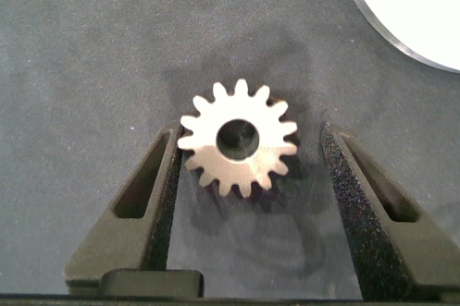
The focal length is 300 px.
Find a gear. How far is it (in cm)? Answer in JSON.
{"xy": [235, 142], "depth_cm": 12.7}
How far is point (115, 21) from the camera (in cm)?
12.1
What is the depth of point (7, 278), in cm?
14.6
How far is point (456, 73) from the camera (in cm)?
12.8
